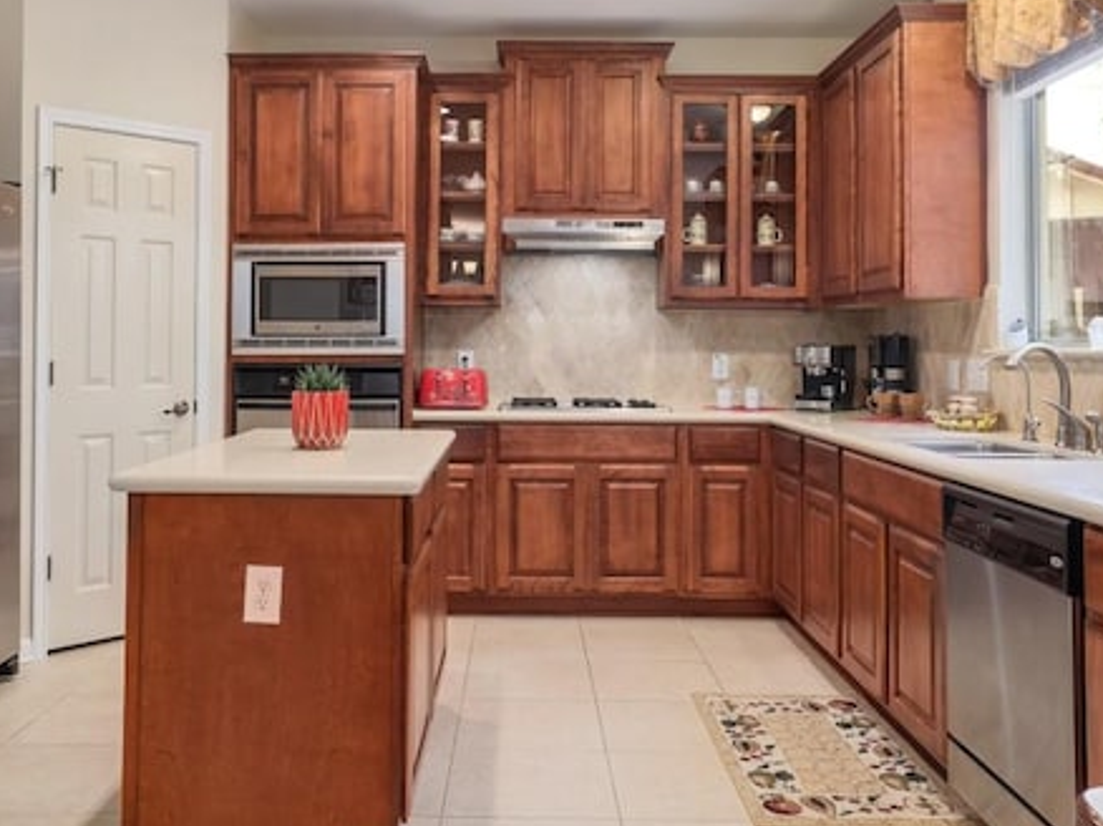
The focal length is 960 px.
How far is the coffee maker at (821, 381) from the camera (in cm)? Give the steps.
Endpoints: (825, 345), (825, 410)
Real span: about 31.0 cm
Span in pixels = 410 - 345 = 65 px
Distance from the camera = focal length * real span / span in pixels = 960 * 31.0 / 65 = 457.8 cm
